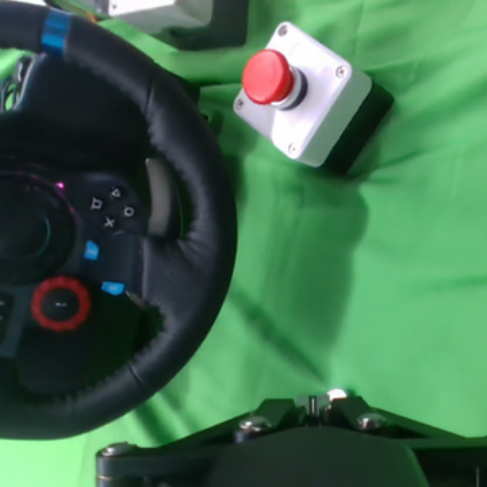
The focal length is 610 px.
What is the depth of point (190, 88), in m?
0.53
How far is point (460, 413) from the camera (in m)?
0.40
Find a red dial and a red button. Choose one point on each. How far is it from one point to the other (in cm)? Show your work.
Red dial: pixel (62, 298), depth: about 39.4 cm
Red button: pixel (267, 79), depth: about 38.4 cm
Offset across the image: about 19.1 cm
Depth offset = 39.4 - 38.4 = 1.0 cm
Distance = sqrt(offset across the image^2 + depth offset^2) = sqrt(19.1^2 + 1.0^2) = 19.1 cm
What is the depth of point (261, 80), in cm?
38.5
